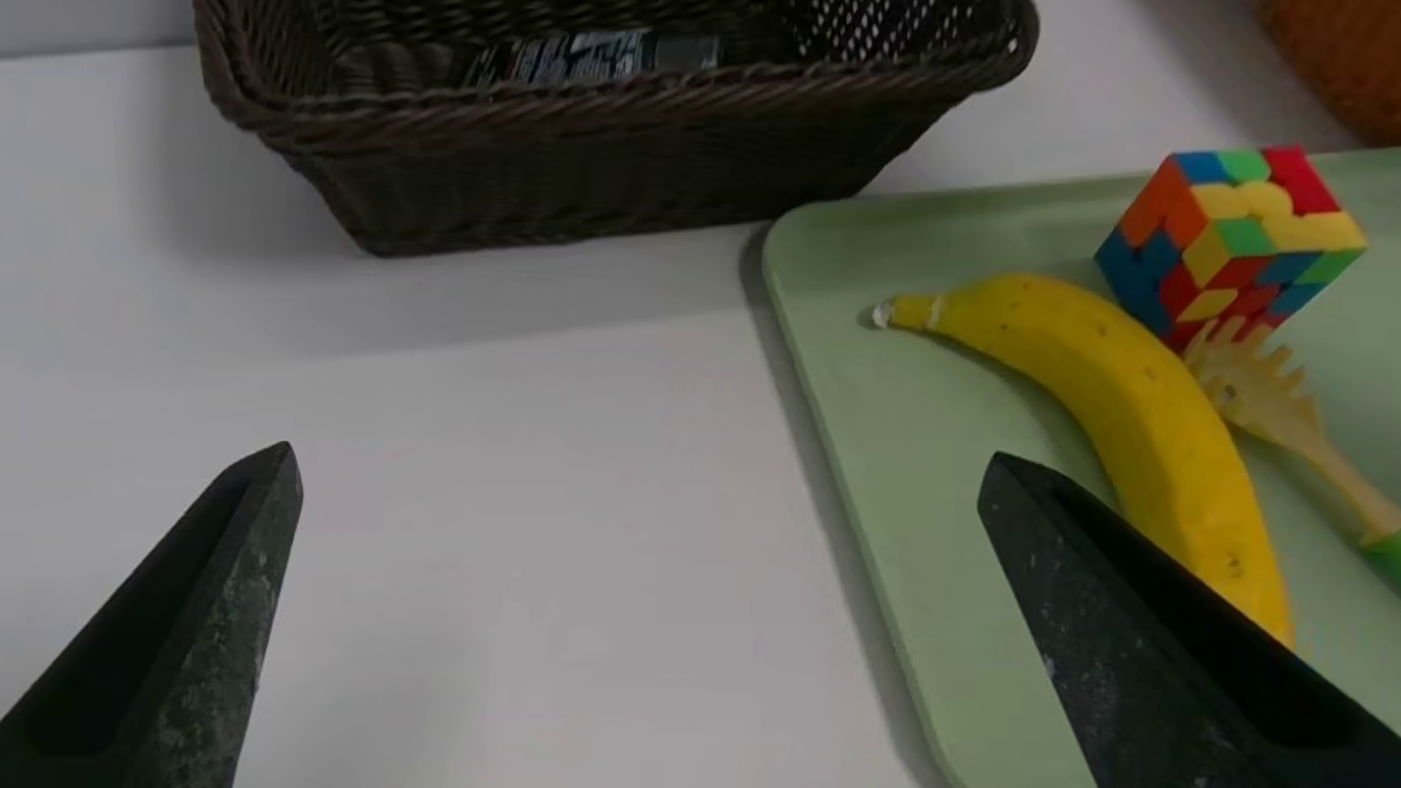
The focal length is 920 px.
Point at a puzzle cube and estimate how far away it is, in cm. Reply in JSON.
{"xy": [1233, 239], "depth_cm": 33.5}
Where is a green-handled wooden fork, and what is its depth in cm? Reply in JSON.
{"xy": [1253, 393], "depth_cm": 35.5}
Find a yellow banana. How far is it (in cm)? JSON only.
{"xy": [1026, 317], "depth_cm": 34.9}
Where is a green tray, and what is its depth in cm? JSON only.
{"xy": [918, 407], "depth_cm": 36.0}
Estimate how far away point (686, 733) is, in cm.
29.6
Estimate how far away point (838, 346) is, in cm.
37.3
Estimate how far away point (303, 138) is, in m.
0.296
